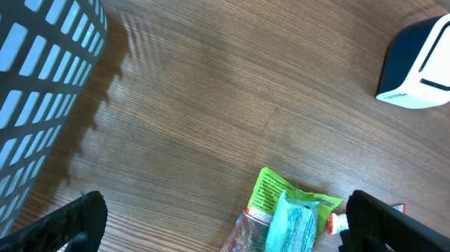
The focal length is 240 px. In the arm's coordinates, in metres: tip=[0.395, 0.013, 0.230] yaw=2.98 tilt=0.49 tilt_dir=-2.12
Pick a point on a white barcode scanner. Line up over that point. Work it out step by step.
White barcode scanner: at (422, 80)
Where the gripper would land: (193, 141)
Gap right in the picture ≈ 0.304 m
Gap up in the picture ≈ 0.087 m
Picture right, in the arm's axes = (cos(yaw), sin(yaw)) = (cos(2.98), sin(2.98)) = (-0.987, 0.161)
Picture up, in the arm's axes = (-sin(yaw), cos(yaw)) = (-0.161, -0.987)
Move = gap right * picture right + gap up * picture up = 0.304 * (-0.987, 0.161) + 0.087 * (-0.161, -0.987) = (-0.314, -0.037) m
Target = tip + move = (0.395, 0.013) + (-0.314, -0.037) = (0.081, -0.024) m
Distance to move = sqrt((-0.314)^2 + (-0.037)^2) = 0.316 m
Already lined up (within 0.02 m)? 0.316 >= 0.02, so no
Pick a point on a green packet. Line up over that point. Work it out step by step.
Green packet: at (270, 184)
Where the gripper would land: (193, 141)
Gap right in the picture ≈ 0.106 m
Gap up in the picture ≈ -0.059 m
Picture right, in the arm's axes = (cos(yaw), sin(yaw)) = (cos(2.98), sin(2.98)) = (-0.987, 0.161)
Picture up, in the arm's axes = (-sin(yaw), cos(yaw)) = (-0.161, -0.987)
Move = gap right * picture right + gap up * picture up = 0.106 * (-0.987, 0.161) + (-0.059) * (-0.161, -0.987) = (-0.095, 0.075) m
Target = tip + move = (0.395, 0.013) + (-0.095, 0.075) = (0.300, 0.088) m
Distance to move = sqrt((-0.095)^2 + 0.075^2) = 0.121 m
Already lined up (within 0.02 m)? 0.121 >= 0.02, so no
